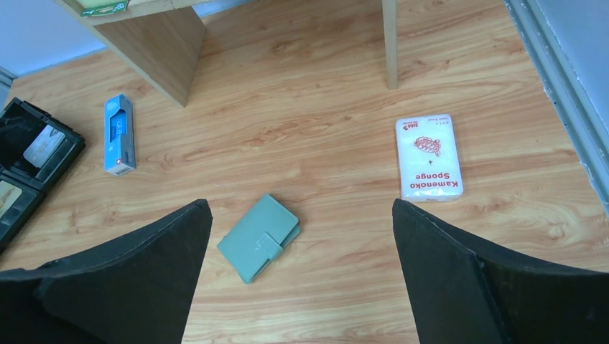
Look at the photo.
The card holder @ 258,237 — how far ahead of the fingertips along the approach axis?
115 millimeters
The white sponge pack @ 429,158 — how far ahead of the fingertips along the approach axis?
176 millimeters
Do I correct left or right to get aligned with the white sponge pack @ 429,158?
Right
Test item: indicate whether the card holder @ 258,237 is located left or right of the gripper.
Left
